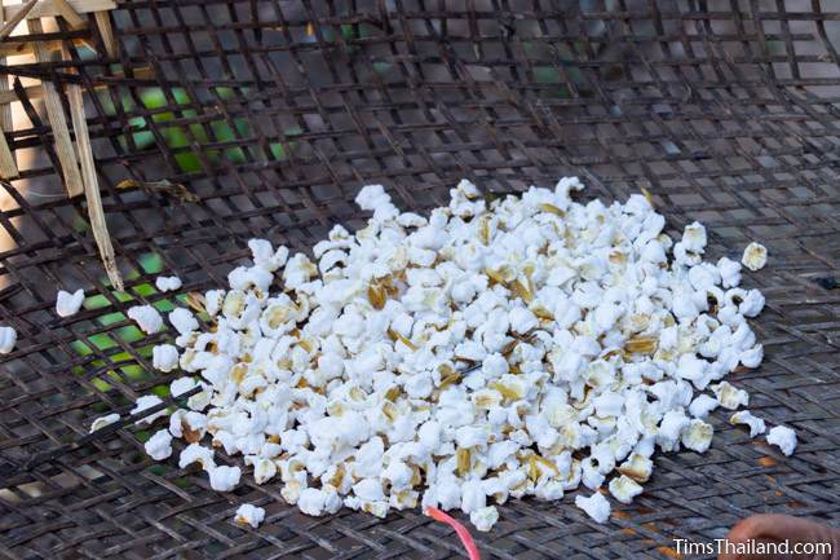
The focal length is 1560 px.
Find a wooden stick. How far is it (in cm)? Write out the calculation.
Pixel: (93, 185)
Endpoints: (70, 84), (116, 289)
Apparent size = √((116 − 70)² + (289 − 84)²) = 210 px
Real size ≈ 7.0 cm
Depth = focal length × real size ÷ apparent size = 1560 × 7.0 ÷ 210 = 52.0 cm
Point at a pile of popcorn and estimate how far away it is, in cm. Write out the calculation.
Pixel: (462, 358)
Endpoints: (94, 426), (761, 307)
Apparent size = √((761 − 94)² + (426 − 307)²) = 678 px
Real size ≈ 21.1 cm
Depth = focal length × real size ÷ apparent size = 1560 × 21.1 ÷ 678 = 48.5 cm
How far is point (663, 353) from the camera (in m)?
0.489
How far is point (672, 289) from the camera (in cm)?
51.0
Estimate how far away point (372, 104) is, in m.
0.561
